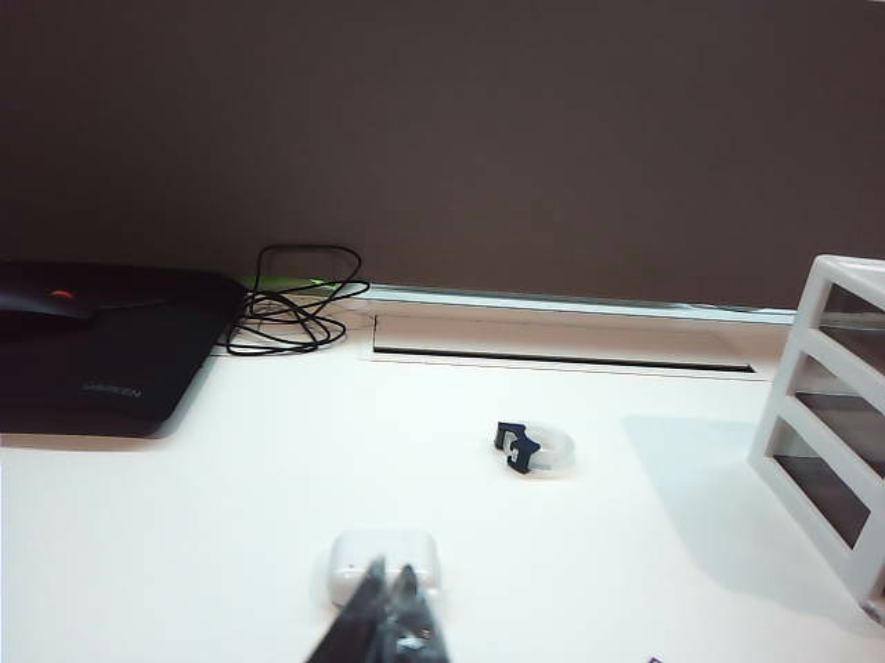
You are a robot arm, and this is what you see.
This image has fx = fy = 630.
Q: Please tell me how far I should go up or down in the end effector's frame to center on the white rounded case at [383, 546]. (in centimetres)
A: down: 17.3 centimetres
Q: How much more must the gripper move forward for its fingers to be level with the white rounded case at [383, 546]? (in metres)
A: ~0.164 metres
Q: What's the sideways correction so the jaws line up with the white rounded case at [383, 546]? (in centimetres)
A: left: 2.9 centimetres
